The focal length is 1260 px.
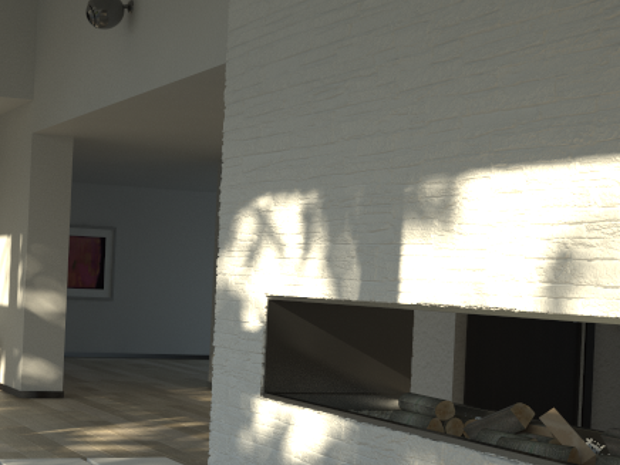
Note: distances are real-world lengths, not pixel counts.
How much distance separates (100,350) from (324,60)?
32.2 feet

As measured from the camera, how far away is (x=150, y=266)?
14.3m

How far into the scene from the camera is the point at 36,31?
917 cm

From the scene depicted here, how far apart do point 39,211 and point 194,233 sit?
17.9 feet

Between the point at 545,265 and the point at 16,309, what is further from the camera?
the point at 16,309

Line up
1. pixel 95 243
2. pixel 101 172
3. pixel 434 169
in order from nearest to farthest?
pixel 434 169 → pixel 101 172 → pixel 95 243

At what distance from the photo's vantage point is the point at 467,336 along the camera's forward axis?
7583 millimetres

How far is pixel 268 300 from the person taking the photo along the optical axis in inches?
198

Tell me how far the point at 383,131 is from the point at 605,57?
1089 mm

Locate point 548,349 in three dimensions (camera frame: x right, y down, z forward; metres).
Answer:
(1.45, 0.72, 7.89)

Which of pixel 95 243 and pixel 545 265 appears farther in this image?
pixel 95 243

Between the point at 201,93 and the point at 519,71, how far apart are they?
3494 mm

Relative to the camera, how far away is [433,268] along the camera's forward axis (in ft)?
13.0

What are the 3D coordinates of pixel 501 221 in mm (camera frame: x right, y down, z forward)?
(538, -31, 3662)

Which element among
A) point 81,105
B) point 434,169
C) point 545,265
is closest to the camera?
point 545,265

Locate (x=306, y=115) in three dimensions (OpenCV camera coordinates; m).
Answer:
(-0.02, -0.44, 4.83)

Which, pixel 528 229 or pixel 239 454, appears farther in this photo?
pixel 239 454

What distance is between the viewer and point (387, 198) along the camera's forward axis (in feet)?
13.9

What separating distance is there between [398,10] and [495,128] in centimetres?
74

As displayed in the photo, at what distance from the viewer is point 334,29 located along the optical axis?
183 inches

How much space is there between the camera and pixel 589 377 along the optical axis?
797cm

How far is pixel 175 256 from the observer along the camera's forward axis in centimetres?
1446

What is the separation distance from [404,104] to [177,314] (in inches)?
415
